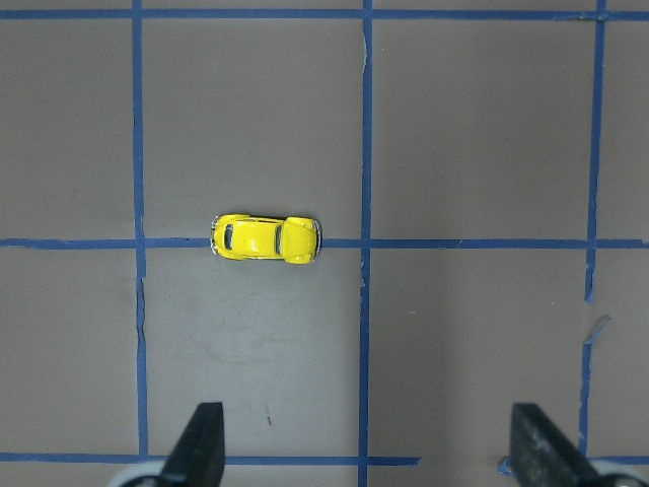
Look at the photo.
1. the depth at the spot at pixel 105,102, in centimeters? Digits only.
48.2
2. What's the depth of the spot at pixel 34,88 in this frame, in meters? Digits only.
0.479
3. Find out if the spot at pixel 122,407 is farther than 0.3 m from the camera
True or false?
True
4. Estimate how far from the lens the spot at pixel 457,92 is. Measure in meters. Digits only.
0.484
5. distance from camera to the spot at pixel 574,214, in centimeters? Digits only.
50.1
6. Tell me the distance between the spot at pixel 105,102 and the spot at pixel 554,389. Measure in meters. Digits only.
0.566
